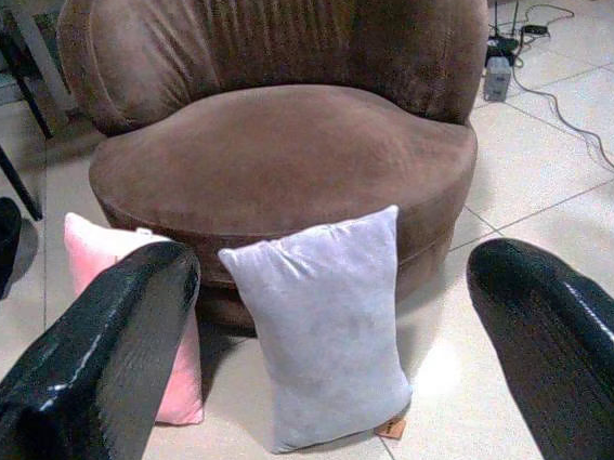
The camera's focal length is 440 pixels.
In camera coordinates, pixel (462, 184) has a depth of 85.5 cm.
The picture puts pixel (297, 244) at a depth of 66.0 cm.
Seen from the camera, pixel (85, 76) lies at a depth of 89.7 cm.
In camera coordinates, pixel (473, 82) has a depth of 86.6 cm.
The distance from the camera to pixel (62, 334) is 6.5 cm.
